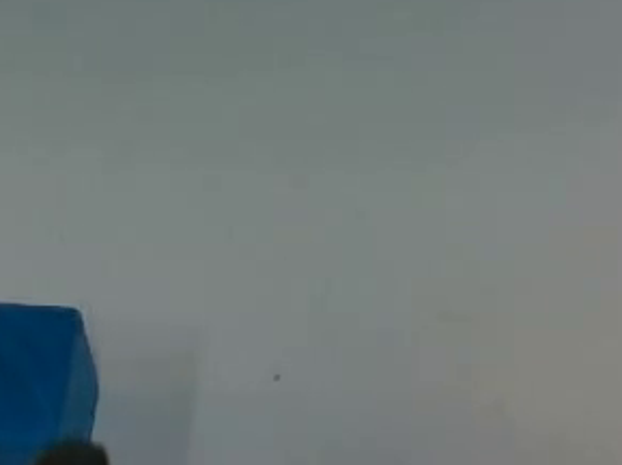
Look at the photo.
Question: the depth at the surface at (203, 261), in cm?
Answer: 48.6 centimetres.

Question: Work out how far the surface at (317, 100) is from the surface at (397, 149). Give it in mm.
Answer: 41 millimetres.

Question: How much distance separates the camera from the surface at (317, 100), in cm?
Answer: 53.5 centimetres.

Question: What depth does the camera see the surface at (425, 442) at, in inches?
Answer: 17.4 inches.

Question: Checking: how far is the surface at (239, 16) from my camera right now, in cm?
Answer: 56.4 centimetres.

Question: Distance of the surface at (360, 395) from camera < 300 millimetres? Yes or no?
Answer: No.

